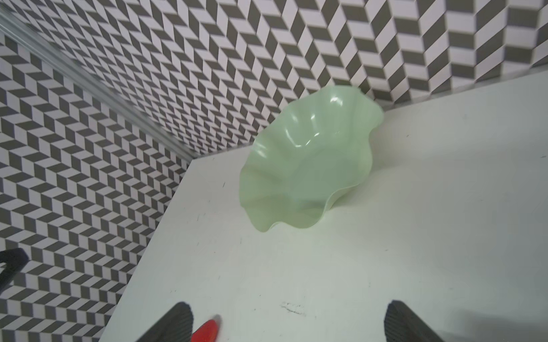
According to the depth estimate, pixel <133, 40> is 16.5in from the camera.
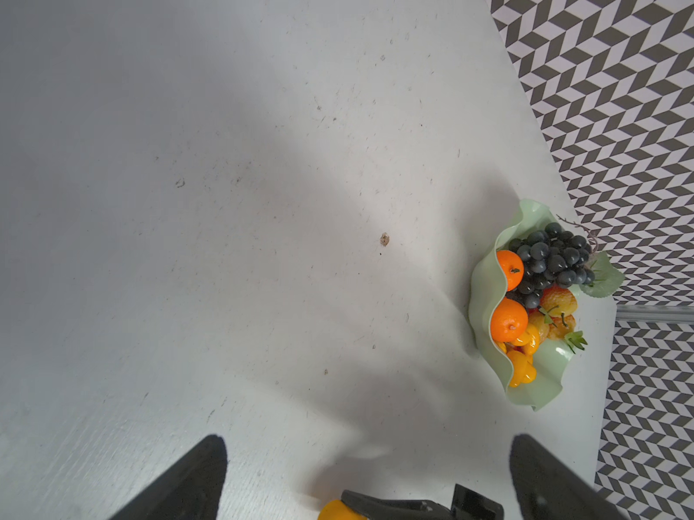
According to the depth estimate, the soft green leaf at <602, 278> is 13.8in from the camera.
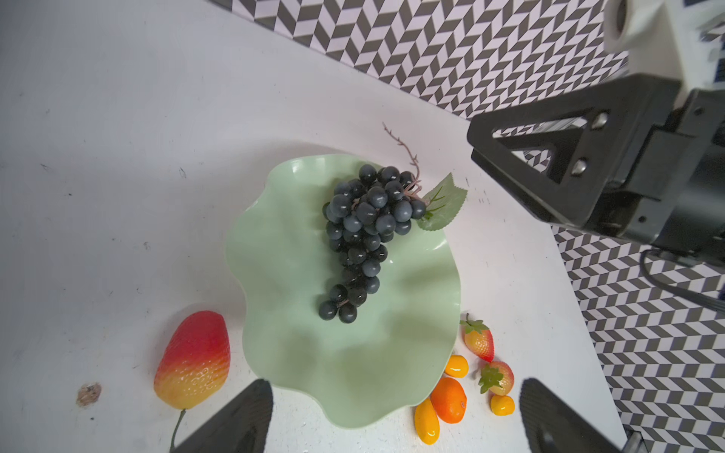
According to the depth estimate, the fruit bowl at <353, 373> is 8.6in from the camera.
